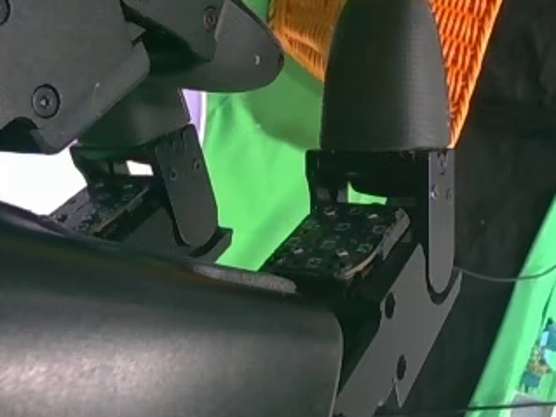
1. Is distance camera to pixel x=464, y=81 smaller than 0.8 m?
Yes.
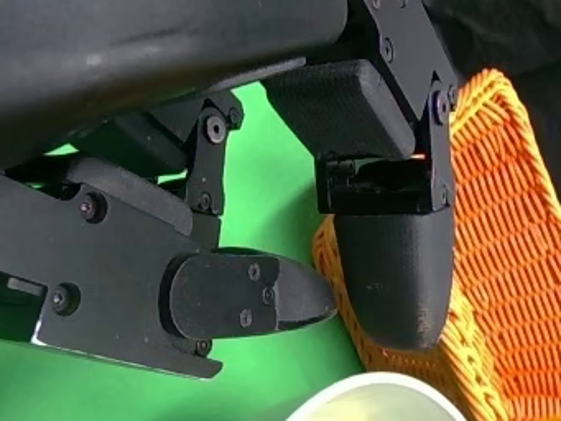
2. Is distance camera to pixel x=550, y=132 smaller than 0.38 m?
No.
